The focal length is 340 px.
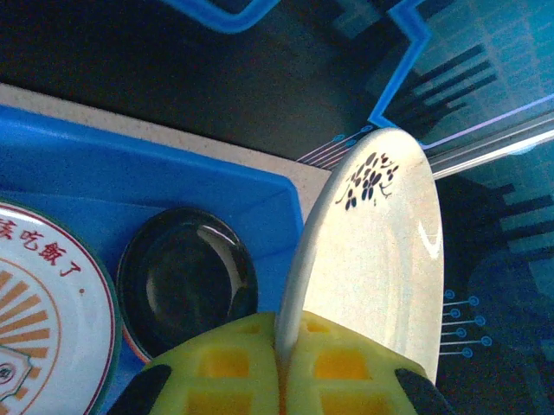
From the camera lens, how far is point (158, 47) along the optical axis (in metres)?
0.277

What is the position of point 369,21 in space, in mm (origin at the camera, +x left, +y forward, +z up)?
(-82, 298, 166)

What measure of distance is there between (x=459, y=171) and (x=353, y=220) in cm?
64.2

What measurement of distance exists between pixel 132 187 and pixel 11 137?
0.328 ft

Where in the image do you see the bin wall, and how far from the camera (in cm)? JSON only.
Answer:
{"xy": [174, 169], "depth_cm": 26.5}

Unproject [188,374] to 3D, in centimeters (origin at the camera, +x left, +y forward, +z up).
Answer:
(1.6, 6.0, -3.0)

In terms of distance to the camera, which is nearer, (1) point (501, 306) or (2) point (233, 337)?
(2) point (233, 337)

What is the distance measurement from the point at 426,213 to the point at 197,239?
22.2 centimetres

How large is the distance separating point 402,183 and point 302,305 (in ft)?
0.315

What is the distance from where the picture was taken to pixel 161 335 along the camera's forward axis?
0.273 m

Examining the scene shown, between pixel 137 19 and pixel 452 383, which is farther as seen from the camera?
pixel 452 383

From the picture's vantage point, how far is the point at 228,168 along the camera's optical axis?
0.963ft

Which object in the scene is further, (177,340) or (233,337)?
(177,340)

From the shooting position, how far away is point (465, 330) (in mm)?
643

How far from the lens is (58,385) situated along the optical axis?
0.218m

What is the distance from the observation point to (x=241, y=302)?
1.123 feet

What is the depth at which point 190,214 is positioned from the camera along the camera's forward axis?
32.2 cm

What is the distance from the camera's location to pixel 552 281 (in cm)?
56.5
